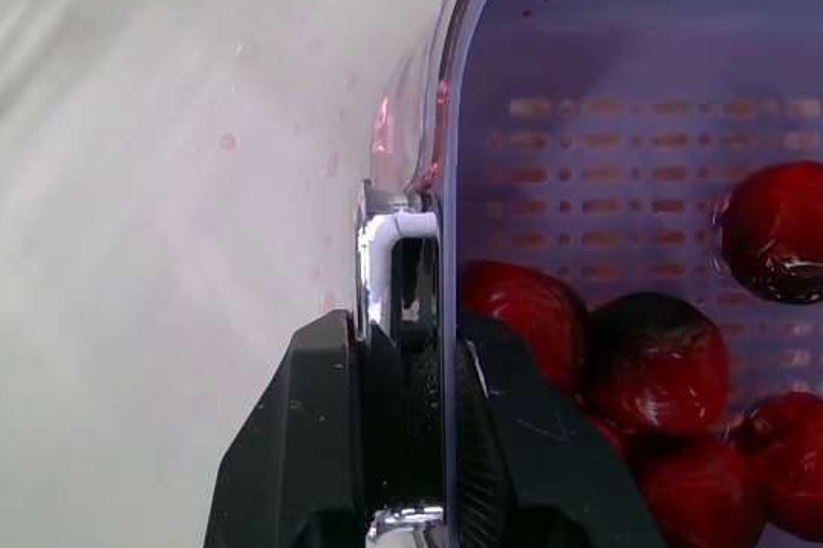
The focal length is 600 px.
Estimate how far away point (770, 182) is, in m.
0.130
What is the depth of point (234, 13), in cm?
14.2
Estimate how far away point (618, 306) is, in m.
0.130
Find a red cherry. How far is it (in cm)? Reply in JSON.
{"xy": [776, 213], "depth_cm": 12.7}
